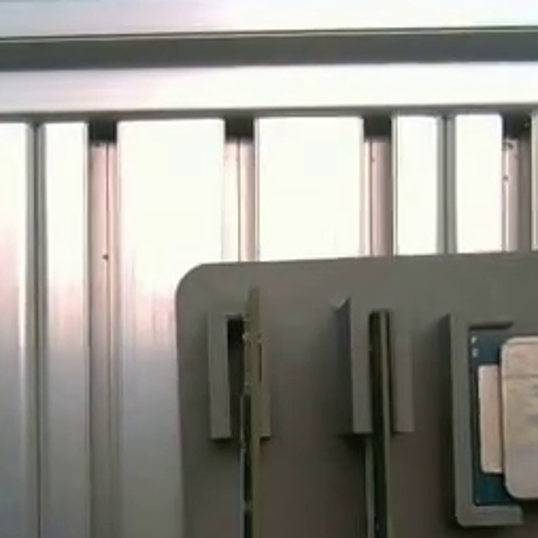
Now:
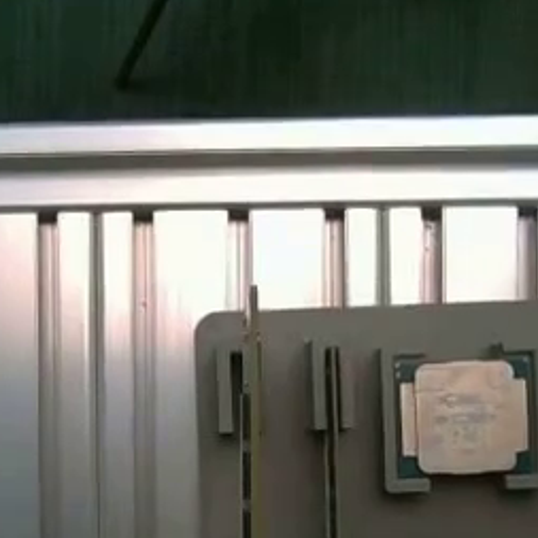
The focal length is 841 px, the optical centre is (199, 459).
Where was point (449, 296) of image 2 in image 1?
out of view
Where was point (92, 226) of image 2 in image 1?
[30, 144]
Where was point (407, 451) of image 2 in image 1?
[488, 466]
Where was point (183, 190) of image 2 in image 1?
[161, 91]
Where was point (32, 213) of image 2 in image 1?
out of view
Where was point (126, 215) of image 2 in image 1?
[79, 128]
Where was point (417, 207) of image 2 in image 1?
[497, 114]
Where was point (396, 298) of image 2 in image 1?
[465, 245]
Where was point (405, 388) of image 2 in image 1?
[485, 372]
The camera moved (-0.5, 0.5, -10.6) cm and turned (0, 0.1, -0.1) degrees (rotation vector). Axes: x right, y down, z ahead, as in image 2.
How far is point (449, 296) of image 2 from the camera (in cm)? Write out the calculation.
Same point in image 1: out of view, so can't triangulate
Depth by eye ≈ 34.5 cm
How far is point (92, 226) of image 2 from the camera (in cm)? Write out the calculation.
Same point in image 1: (30, 144)
Lens distortion: small
With the camera's turn undone = (30, 144) rotated by (0, -0.1, 0.1) degrees = (29, 144)
Parallax in y = 144 - 226 = -82 px
Pixels from centre = 144 - 459 = -315 px
Depth = (focal length × move down - pixels from centre × move ahead) / parallax = (841 × 0.5 - (-315) × (-10.6)) / (-82) = (420.5 - 3339) / (-82) = -2918.5 / (-82) = 35.6 cm
